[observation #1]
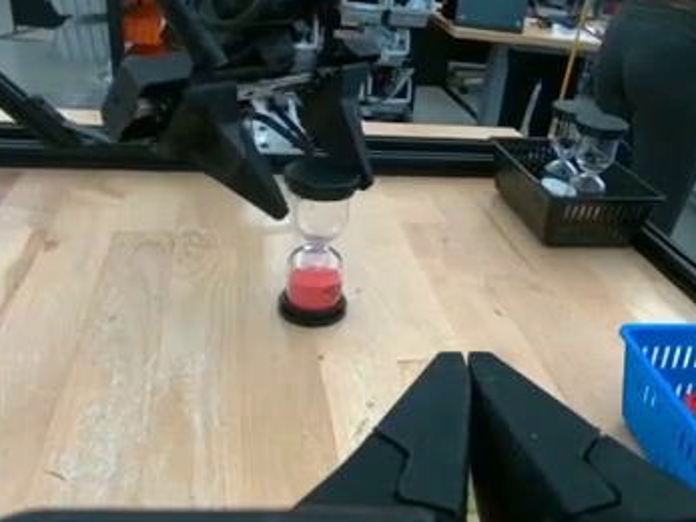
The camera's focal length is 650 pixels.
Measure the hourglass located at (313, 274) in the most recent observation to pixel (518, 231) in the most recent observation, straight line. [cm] 24.1 centimeters
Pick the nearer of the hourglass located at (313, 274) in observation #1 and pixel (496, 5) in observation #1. the hourglass located at (313, 274) in observation #1
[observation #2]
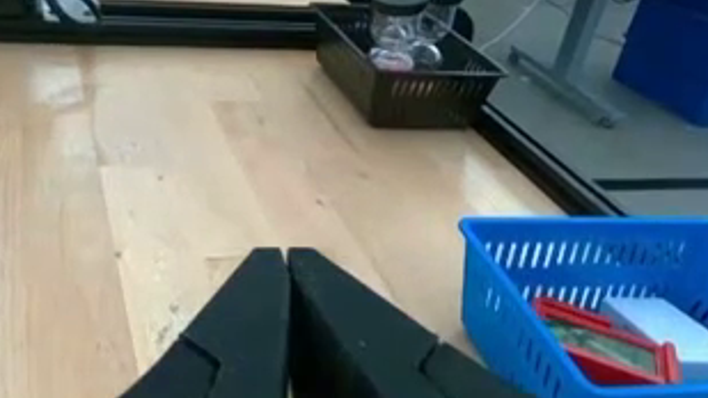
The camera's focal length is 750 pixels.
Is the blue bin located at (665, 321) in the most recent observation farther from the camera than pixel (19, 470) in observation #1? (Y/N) Y
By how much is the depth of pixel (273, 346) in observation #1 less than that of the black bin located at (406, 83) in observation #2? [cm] 16.4 centimeters
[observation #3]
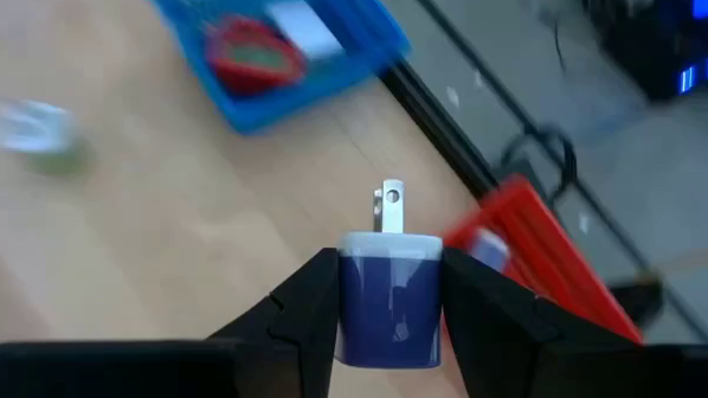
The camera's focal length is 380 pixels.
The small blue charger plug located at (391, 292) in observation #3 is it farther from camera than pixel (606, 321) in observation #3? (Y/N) N
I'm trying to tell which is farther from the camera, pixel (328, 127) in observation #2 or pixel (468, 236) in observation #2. pixel (328, 127) in observation #2
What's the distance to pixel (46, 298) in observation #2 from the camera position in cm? 34.1 centimeters
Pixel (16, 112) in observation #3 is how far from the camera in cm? 21.6 centimeters
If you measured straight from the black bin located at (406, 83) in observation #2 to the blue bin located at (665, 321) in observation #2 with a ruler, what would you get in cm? 25.3 centimeters
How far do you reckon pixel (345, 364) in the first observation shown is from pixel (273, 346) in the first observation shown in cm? 4.7 centimeters
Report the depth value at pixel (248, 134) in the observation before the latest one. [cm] 53.0 centimeters
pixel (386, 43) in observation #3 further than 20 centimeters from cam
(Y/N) Y
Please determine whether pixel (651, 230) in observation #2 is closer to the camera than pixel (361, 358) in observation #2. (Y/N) N
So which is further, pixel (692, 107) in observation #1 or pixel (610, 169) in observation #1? pixel (692, 107) in observation #1
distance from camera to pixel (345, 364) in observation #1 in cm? 39.5 centimeters
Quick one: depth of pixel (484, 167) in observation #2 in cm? 55.9 centimeters
